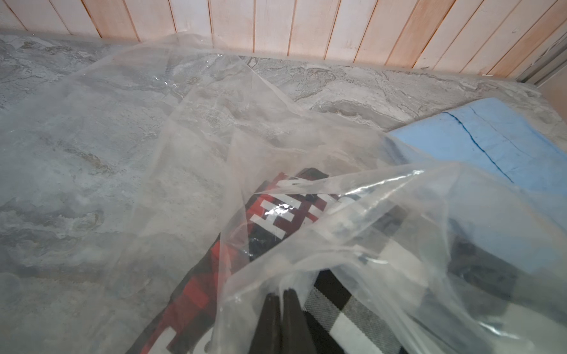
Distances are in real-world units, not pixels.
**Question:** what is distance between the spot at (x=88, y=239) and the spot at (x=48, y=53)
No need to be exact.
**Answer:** 31 cm

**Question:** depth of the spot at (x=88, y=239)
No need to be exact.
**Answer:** 22 cm

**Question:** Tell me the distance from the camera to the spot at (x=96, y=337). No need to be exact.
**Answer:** 19 cm

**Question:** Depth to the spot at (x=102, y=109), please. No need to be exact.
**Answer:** 29 cm

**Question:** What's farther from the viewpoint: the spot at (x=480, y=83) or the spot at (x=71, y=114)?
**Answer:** the spot at (x=480, y=83)

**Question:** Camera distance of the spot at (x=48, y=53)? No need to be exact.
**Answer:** 33 cm

